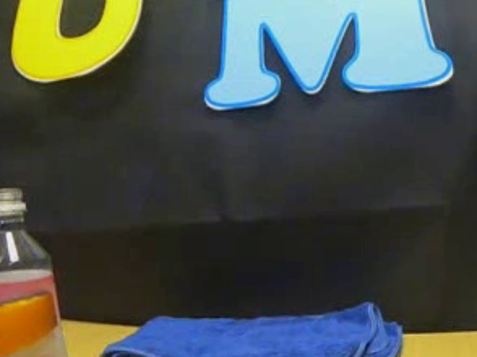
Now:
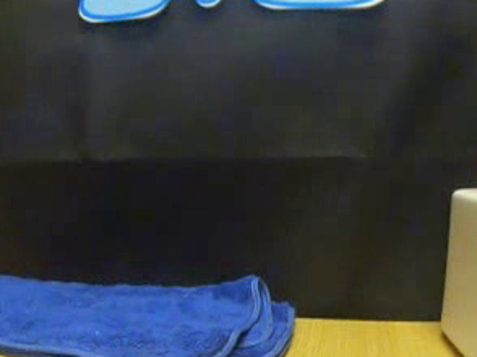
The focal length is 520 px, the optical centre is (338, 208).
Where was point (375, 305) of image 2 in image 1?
[465, 317]
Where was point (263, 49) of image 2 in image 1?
[359, 124]
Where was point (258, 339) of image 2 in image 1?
[379, 348]
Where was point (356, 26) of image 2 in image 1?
[430, 98]
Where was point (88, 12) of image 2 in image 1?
[213, 101]
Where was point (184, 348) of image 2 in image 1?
[326, 356]
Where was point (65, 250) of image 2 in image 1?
[212, 292]
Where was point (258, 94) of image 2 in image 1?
[361, 160]
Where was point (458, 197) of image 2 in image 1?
out of view
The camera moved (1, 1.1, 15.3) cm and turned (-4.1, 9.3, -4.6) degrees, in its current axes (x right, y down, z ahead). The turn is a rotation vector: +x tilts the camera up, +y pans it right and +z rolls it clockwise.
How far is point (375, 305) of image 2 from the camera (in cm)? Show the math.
Match in image 1: (465, 317)
Lens distortion: too large to triangulate
Depth ≈ 55.7 cm
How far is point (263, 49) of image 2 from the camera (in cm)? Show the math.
Match in image 1: (359, 124)
Lens distortion: too large to triangulate
Depth ≈ 52.1 cm
